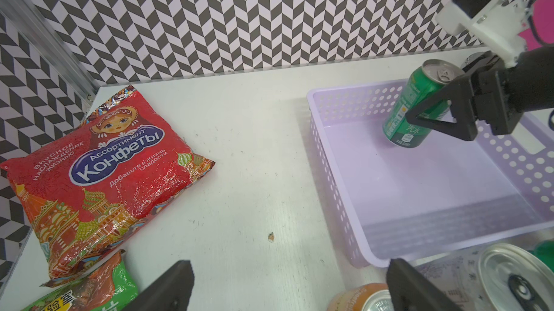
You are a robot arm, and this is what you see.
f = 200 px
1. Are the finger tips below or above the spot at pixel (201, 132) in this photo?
Below.
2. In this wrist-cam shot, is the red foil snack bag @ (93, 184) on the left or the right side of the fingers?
left
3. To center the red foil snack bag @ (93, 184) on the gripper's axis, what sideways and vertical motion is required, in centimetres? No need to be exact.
27 to the left, 8 down
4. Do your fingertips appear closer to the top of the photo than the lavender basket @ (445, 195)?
No.
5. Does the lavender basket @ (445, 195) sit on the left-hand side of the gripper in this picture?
No.
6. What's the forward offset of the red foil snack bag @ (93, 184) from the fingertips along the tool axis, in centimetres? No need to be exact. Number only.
18
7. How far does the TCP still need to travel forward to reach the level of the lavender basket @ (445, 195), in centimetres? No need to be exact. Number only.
20
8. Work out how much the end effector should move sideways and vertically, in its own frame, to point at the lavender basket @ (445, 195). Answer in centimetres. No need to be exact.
26 to the right, 12 down
